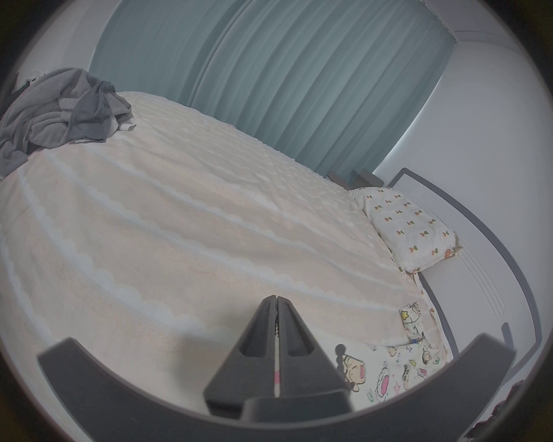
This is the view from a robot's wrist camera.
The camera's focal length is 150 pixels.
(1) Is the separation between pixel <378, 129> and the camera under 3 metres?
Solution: Yes
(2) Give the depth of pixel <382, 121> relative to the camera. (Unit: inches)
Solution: Roughly 38.5 inches
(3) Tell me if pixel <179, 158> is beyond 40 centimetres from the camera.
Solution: No
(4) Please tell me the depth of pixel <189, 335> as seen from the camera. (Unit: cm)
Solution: Roughly 8.9 centimetres
